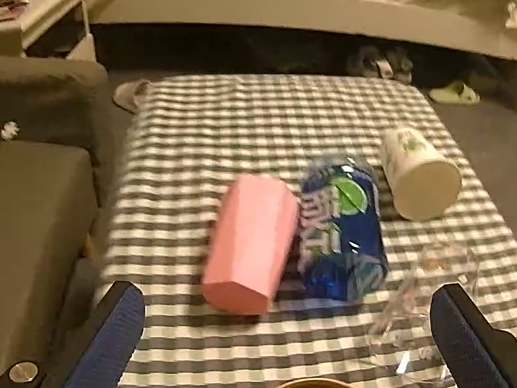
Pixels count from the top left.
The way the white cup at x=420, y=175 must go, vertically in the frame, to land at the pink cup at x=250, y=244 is down.
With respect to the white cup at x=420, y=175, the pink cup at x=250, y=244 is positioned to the left in the frame.
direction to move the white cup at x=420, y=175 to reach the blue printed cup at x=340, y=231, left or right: left
